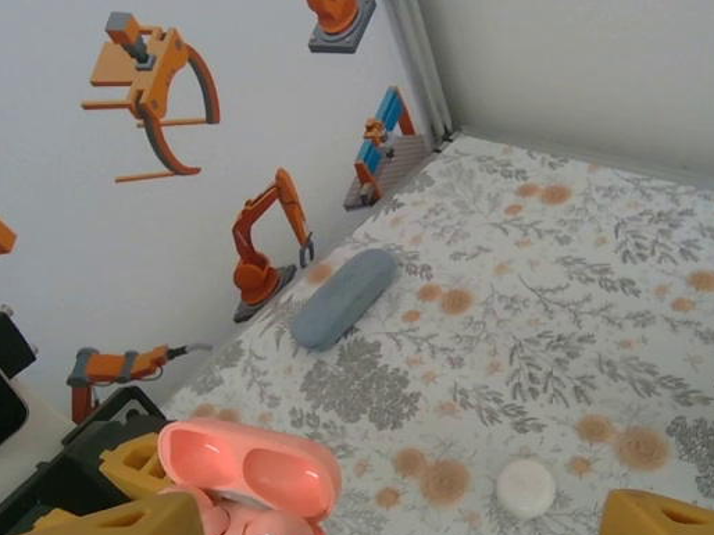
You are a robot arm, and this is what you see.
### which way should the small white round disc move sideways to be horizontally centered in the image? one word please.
Left.

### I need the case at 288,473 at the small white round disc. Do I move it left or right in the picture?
Right.

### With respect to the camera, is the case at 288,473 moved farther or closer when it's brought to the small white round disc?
Farther.

